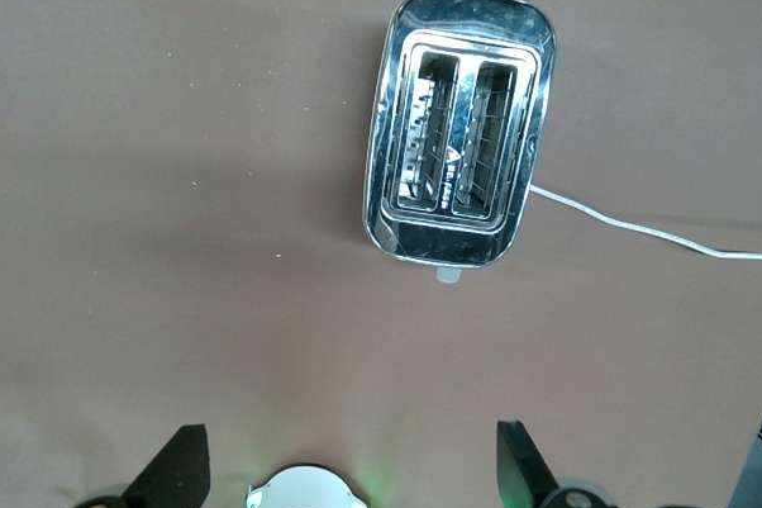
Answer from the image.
The planar move that aligns the end effector with the toaster at pixel (458,124) is 79 mm right and 141 mm up.
The depth of the toaster at pixel (458,124) is 437 mm.
